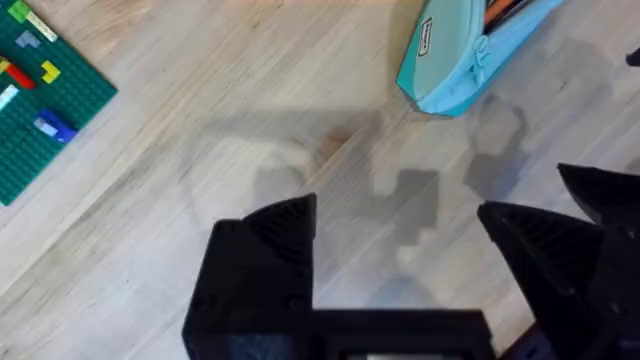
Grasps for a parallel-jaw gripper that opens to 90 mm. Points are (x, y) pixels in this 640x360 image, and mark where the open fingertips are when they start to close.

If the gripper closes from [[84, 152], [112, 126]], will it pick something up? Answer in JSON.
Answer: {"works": false, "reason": "misses"}

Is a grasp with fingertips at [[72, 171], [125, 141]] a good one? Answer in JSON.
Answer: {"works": false, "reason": "misses"}

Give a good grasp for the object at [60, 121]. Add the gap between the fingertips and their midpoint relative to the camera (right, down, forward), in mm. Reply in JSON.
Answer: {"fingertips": [[42, 136], [70, 110]], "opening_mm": 38, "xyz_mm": [-256, -60, 358]}

